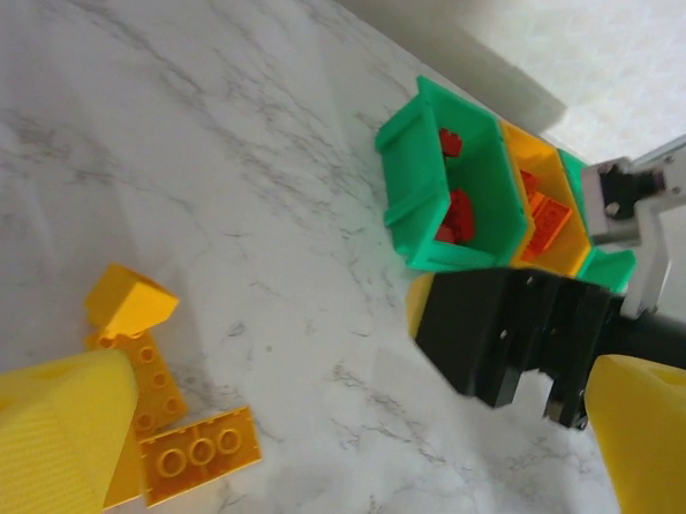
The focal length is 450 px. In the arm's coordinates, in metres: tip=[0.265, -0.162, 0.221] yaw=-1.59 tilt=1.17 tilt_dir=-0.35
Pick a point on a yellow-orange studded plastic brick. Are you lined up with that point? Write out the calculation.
Yellow-orange studded plastic brick: pixel (187, 456)
Spot straight below the gripper: (134, 443)
Error right in the picture ~ 0.029 m
Error up in the picture ~ -0.003 m
Picture right, in the arm's axes = (cos(yaw), sin(yaw)) = (cos(-1.59), sin(-1.59)) = (-0.019, -1.000)
Picture up, in the arm's axes = (-sin(yaw), cos(yaw)) = (1.000, -0.019)
Move = error right * picture right + error up * picture up = 0.029 * (-0.019, -1.000) + (-0.003) * (1.000, -0.019) = (-0.004, -0.029) m
Target = tip + move = (0.265, -0.162) + (-0.004, -0.029) = (0.261, -0.191) m
Length of the move = sqrt((-0.004)**2 + (-0.029)**2) = 0.029 m
Lined up (within 0.02 m)? 0.029 >= 0.02, so no
